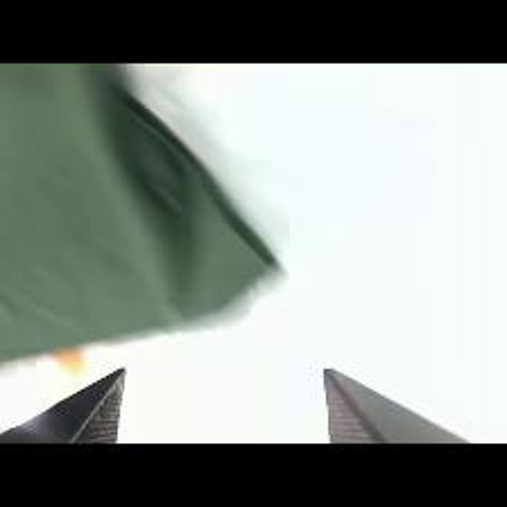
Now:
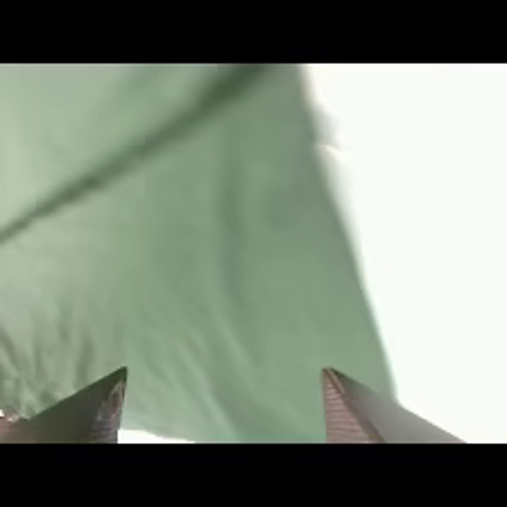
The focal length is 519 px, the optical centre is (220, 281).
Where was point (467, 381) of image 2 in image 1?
[387, 290]
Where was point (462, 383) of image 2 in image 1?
[383, 294]
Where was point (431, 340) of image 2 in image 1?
[350, 256]
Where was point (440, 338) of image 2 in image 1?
[358, 252]
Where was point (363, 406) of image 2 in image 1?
on the gripper
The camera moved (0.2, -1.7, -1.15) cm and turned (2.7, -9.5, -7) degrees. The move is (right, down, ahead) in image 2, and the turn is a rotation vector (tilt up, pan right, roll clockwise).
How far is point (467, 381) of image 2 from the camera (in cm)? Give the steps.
Same point in image 1: (387, 290)
Lens distortion: small
With the camera's turn undone = (387, 290) rotated by (-2.7, 9.5, 7) degrees = (485, 343)
Parallax in y = 343 − 381 = -38 px
Pixels from centre = 343 − 281 = 62 px
Depth = (focal length × move down − pixels from centre × move ahead) / parallax = (519 × (-1.7) − 62 × (-1.15)) / (-38) = (-882.3 − (-71.3)) / (-38) = -811 / (-38) = 21.3 cm
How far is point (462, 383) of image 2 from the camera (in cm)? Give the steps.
Same point in image 1: (383, 294)
Lens distortion: small
With the camera's turn undone = (383, 294) rotated by (-2.7, 9.5, 7) degrees = (480, 347)
Parallax in y = 347 − 383 = -36 px
Pixels from centre = 347 − 281 = 66 px
Depth = (focal length × move down − pixels from centre × move ahead) / parallax = (519 × (-1.7) − 66 × (-1.15)) / (-36) = (-882.3 − (-75.9)) / (-36) = -806.4 / (-36) = 22.4 cm
